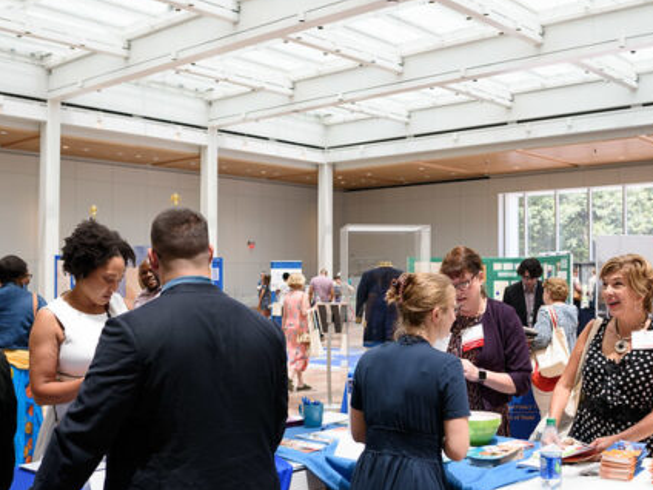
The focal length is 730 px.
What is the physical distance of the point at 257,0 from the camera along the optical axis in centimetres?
979

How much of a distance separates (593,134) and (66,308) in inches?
530

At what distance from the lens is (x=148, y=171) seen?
21.3m

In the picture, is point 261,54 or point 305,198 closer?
point 261,54

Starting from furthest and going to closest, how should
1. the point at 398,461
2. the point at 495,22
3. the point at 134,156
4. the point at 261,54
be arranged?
the point at 134,156 → the point at 261,54 → the point at 495,22 → the point at 398,461

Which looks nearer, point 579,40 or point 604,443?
point 604,443

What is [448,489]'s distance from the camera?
2322 millimetres

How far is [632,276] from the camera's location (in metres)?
2.79

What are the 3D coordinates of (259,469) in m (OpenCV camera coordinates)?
(-0.16, 0.52, 1.72)

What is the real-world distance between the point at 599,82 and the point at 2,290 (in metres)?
12.3

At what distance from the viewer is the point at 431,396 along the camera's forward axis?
7.04 feet

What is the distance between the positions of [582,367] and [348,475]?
3.42 ft

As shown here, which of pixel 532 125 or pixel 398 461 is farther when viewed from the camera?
pixel 532 125

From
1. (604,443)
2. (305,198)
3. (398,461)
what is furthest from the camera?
(305,198)

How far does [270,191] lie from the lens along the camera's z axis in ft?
79.9

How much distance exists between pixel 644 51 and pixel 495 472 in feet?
37.2

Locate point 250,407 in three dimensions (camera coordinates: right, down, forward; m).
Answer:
(-0.18, 0.38, 1.72)

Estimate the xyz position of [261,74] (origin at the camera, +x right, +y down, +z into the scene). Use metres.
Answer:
(-1.21, -3.18, 13.89)

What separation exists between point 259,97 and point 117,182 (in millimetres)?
6812

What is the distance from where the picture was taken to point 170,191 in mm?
21786

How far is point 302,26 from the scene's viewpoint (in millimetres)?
9430

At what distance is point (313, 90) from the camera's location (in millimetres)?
14040

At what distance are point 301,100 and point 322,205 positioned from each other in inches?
214
